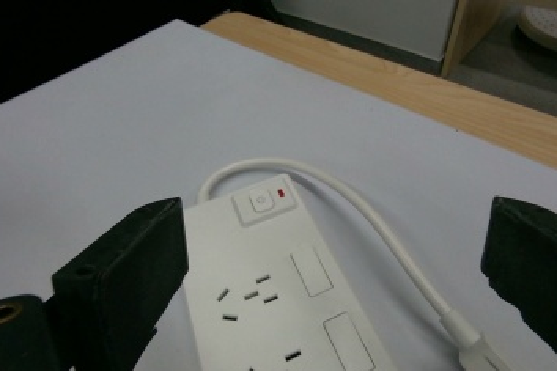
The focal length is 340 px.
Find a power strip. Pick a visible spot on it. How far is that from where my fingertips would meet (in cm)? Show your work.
Where the fingertips would meet: pixel (331, 208), depth ≈ 11.2 cm
Power strip: pixel (284, 326), depth ≈ 17.3 cm
Forward = object depth − fingertip depth = 17.3 − 11.2 = 6.1 cm
Right of the fingertips ≈ -1.9 cm
Down from the fingertips ≈ 6.3 cm
Straight-line distance = √(forward² + right² + down²) = √(6.1² + (-1.9)² + 6.3²) = 9.0 cm
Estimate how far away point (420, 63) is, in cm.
139.8
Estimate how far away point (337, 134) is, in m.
0.299
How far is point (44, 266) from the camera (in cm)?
23.4
